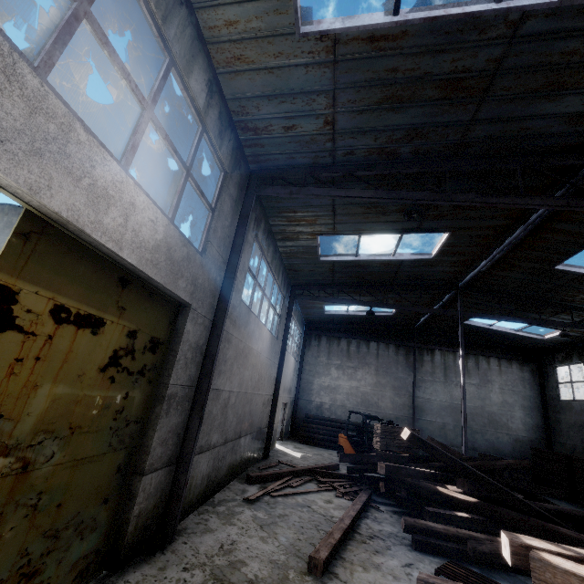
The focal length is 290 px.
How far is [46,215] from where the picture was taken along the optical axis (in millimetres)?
2756

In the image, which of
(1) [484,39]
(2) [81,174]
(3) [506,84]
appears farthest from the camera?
(3) [506,84]

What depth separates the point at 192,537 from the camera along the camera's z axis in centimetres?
526

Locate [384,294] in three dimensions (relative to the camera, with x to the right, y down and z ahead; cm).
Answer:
(492, 12, 1552)

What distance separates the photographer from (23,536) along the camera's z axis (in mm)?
2918

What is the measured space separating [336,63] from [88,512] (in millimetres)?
7655

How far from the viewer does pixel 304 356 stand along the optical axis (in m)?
21.7

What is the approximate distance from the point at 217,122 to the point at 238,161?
47.2 inches

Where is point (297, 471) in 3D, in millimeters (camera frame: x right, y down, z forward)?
(177, 6318, 10289)

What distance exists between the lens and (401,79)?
17.2ft

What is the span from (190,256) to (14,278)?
261 cm

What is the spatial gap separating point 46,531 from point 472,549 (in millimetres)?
7339

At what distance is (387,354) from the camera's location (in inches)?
826

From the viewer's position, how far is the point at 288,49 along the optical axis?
489cm

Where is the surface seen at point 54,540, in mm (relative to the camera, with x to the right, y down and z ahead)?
(-2660, 2783, 3268)

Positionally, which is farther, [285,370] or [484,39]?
[285,370]

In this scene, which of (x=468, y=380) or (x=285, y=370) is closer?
(x=285, y=370)

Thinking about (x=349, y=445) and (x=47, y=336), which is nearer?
(x=47, y=336)

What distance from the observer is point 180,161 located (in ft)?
15.1

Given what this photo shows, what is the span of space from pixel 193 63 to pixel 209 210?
2304 millimetres

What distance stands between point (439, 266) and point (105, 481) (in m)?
12.5

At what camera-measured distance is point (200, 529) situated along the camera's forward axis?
18.3 feet

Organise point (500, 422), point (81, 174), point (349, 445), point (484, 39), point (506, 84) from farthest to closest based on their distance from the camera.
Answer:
point (500, 422)
point (349, 445)
point (506, 84)
point (484, 39)
point (81, 174)
